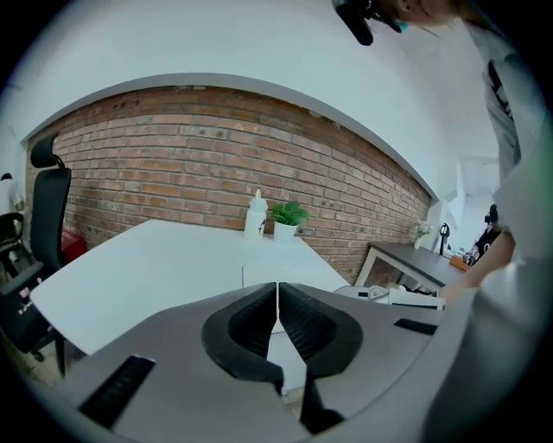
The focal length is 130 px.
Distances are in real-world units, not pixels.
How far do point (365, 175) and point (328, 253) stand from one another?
61.1 cm

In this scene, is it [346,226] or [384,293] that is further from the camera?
[346,226]

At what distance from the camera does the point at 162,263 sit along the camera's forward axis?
0.921 ft

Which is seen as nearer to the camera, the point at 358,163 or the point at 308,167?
the point at 308,167

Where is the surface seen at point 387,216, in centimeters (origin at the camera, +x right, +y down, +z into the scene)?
(97.7, -3.0, 93.9)

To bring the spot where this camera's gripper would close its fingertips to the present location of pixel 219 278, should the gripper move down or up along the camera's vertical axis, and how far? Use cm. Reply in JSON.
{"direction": "down", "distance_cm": 9.4}

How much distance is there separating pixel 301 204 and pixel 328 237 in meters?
0.300

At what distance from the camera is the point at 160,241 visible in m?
0.375

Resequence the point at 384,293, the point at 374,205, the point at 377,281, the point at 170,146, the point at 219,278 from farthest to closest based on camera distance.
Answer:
the point at 377,281
the point at 374,205
the point at 170,146
the point at 219,278
the point at 384,293

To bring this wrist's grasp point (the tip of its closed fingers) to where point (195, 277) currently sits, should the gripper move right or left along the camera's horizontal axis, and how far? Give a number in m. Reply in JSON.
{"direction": "left", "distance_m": 0.206}

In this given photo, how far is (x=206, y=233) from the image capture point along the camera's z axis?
545 mm

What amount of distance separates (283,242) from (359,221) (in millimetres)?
625

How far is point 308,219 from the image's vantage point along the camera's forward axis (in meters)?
0.740

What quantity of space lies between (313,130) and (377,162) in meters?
0.572

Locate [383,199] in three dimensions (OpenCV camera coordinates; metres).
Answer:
(0.867, -0.168, 0.875)

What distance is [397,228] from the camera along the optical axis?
3.400ft

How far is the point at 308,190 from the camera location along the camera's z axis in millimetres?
700

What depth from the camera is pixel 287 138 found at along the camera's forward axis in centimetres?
60.3

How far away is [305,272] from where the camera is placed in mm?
401

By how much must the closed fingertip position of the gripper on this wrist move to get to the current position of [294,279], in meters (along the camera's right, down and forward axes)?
(0.044, 0.119, 0.245)

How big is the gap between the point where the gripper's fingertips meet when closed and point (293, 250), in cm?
45.4

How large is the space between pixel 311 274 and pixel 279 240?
0.778 ft

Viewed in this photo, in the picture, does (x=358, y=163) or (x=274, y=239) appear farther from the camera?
(x=358, y=163)

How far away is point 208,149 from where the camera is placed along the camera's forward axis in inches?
20.89

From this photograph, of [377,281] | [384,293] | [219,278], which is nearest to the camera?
[384,293]

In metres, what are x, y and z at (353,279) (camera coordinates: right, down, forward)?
(0.700, 0.539, 1.012)

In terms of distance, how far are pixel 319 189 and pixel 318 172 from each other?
98mm
